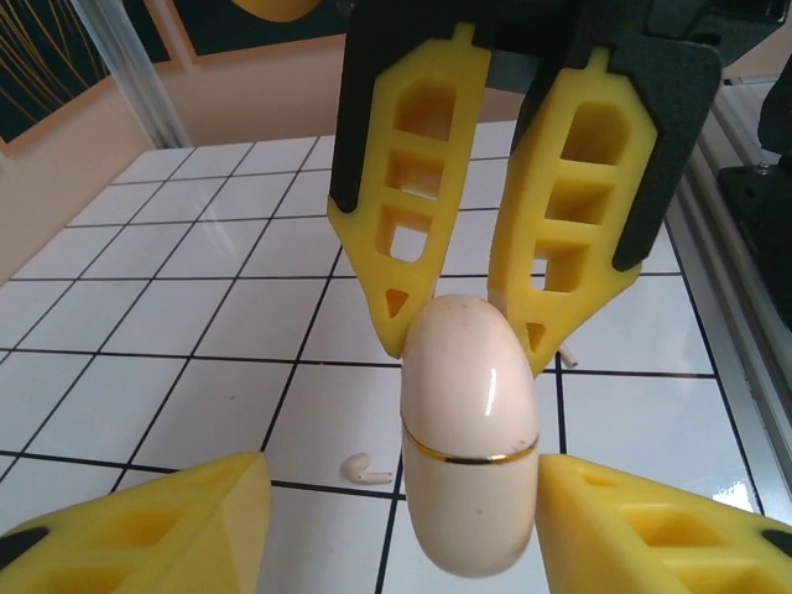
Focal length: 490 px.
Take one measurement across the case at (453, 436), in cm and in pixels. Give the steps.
True size ≈ 2.3 cm
Endpoints: (404, 439), (538, 431)
Size in pixels = √((538 - 404)² + (439 - 431)²) = 134 px
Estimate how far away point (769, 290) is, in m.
0.360
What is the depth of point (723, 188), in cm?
44.5
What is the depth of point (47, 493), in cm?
34.5
